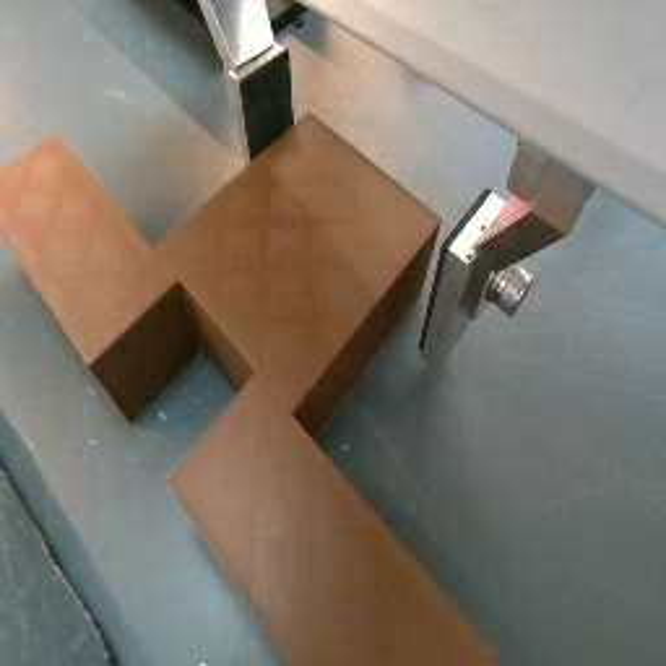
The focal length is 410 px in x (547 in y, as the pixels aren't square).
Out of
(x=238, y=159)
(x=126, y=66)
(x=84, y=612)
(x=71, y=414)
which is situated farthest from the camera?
(x=126, y=66)

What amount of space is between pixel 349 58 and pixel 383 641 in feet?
0.684

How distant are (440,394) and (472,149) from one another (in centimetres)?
10.0

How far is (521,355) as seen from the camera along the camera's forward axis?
5.82 inches

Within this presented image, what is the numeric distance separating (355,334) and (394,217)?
3.5cm

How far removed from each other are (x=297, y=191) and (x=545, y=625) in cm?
12.9

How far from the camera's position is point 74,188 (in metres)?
0.134

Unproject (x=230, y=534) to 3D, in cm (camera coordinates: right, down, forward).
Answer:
(-2.3, 3.6, 9.7)

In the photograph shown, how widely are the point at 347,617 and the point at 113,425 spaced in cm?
9.2

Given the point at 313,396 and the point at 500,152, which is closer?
the point at 313,396

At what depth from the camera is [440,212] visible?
0.175 m

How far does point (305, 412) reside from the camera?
4.43 inches

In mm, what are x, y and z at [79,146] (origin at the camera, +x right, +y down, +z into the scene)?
(-114, -64, 185)

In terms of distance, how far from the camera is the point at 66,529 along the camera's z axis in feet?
0.396

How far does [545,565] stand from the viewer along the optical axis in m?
0.120

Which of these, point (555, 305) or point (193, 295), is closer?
point (193, 295)

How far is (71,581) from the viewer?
115 mm

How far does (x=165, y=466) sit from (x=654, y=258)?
0.655ft

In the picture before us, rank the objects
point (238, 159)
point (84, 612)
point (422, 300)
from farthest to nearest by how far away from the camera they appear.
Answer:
1. point (238, 159)
2. point (422, 300)
3. point (84, 612)

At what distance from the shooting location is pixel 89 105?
0.197 m

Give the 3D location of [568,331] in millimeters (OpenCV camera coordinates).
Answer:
(92, 0, 152)

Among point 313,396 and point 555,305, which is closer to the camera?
point 313,396

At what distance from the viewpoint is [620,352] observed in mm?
149
